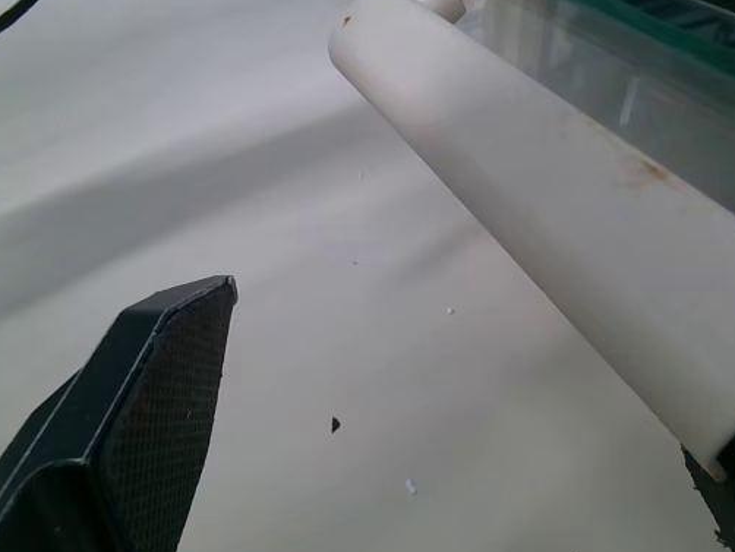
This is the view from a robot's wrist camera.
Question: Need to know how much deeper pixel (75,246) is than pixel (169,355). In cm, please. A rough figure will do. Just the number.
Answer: 22

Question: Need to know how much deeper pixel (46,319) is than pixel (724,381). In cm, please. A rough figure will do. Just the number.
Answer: 19

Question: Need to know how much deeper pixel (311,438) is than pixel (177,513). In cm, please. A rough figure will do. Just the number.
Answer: 12

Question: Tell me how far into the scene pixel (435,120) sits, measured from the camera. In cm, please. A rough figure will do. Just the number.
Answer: 10

